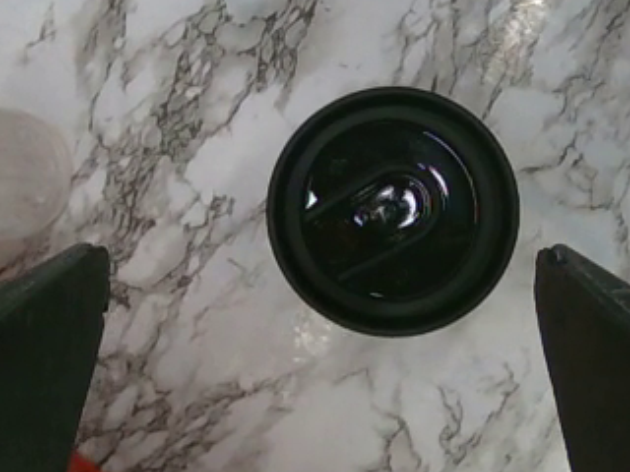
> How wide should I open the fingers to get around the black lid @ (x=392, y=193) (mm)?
87 millimetres.
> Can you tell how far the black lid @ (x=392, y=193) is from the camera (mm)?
263 millimetres.
